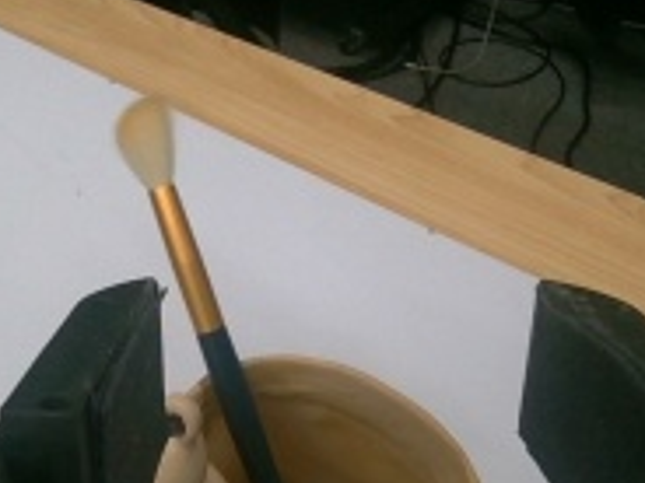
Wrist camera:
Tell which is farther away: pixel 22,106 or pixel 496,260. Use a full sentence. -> Between pixel 496,260 and pixel 22,106, the one that lies farther from the camera is pixel 22,106.
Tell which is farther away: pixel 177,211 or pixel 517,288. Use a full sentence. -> Between pixel 517,288 and pixel 177,211, the one that lies farther from the camera is pixel 517,288.
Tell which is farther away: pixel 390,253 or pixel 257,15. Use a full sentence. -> Between pixel 257,15 and pixel 390,253, the one that lies farther from the camera is pixel 257,15.
